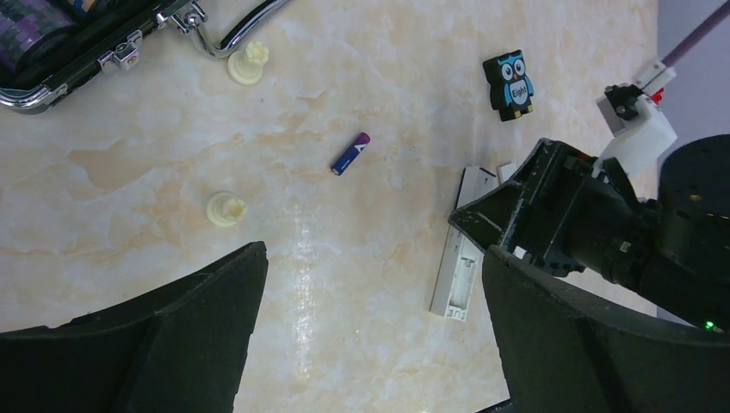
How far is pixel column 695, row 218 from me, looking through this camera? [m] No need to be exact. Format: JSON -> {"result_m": 0.17}
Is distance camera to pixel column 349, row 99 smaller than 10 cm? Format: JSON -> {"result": false}
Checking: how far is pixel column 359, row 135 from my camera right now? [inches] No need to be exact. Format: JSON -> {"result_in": 12}
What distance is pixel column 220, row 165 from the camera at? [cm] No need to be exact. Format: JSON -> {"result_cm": 26}
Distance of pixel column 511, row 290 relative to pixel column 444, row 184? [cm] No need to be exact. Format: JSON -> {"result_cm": 26}
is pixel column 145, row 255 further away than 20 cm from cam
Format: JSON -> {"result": true}
